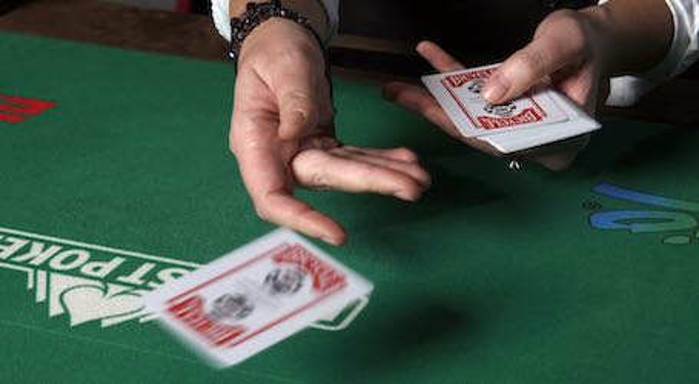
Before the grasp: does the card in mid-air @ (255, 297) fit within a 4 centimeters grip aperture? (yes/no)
no
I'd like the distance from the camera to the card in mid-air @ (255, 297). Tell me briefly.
The depth is 81.5 centimeters.
